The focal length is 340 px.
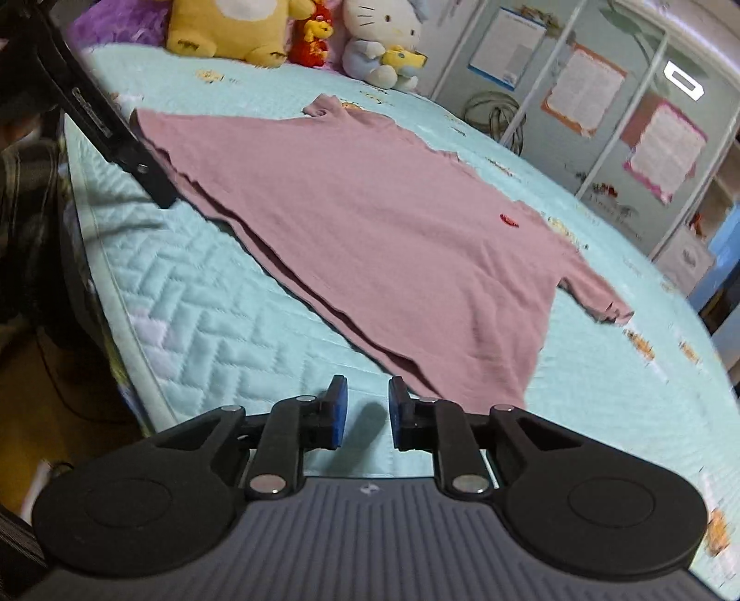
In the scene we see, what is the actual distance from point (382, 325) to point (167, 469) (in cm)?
17.8

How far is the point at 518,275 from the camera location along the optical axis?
35.7cm

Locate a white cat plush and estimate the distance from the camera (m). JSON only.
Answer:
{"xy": [379, 41], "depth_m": 1.224}

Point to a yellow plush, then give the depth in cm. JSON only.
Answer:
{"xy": [227, 27], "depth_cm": 70.7}

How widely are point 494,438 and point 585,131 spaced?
260.5cm

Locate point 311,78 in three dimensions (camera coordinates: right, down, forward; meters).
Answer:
(-0.190, -0.717, 0.928)

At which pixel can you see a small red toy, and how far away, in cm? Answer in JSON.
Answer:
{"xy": [314, 41], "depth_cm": 111.4}

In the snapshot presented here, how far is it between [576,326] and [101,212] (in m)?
0.491

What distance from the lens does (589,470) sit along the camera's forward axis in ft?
0.172

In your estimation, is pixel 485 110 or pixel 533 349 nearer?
pixel 533 349

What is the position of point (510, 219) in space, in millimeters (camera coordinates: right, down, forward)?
(237, -142, 545)

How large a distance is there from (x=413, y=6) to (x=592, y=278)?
5.212 ft

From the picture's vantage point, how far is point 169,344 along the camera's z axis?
156 millimetres

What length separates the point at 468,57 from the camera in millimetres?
2125

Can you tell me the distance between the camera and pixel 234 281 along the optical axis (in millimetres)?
203

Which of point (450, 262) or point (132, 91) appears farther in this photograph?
point (132, 91)

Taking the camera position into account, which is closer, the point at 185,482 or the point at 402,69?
the point at 185,482

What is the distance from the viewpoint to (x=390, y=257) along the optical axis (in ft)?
0.956

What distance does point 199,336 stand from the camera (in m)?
0.165

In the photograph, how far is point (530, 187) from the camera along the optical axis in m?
0.926
